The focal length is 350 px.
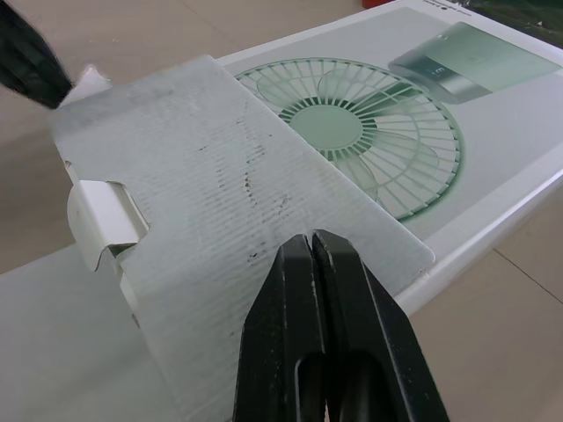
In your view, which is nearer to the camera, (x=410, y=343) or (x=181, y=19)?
(x=410, y=343)

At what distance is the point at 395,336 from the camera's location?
0.063m

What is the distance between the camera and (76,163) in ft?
0.428

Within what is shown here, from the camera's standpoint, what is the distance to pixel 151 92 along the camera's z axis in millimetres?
159

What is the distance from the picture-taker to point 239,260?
0.347 ft

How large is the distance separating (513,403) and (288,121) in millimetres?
156

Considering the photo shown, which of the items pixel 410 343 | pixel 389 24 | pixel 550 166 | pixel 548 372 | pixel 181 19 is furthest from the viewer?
pixel 181 19

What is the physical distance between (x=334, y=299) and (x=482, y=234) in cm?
7.3

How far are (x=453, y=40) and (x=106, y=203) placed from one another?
198mm

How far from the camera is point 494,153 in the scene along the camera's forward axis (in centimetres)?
13.6

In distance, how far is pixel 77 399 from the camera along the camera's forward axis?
151 millimetres

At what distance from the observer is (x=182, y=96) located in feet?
0.515

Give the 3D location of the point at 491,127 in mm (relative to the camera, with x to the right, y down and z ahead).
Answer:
(89, -36, 146)

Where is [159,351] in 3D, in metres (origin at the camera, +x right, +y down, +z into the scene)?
(-0.031, 0.036, 0.088)

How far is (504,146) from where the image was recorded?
0.453 ft

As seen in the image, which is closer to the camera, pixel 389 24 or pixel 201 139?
pixel 201 139

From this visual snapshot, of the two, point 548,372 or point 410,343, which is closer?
point 410,343

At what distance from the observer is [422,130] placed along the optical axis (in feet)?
0.475

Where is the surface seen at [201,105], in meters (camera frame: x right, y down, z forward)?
(-0.035, -0.047, 0.153)

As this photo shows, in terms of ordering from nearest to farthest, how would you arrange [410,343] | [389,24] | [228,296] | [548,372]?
1. [410,343]
2. [228,296]
3. [548,372]
4. [389,24]

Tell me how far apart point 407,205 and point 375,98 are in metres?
0.064

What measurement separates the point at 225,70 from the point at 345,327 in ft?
0.477
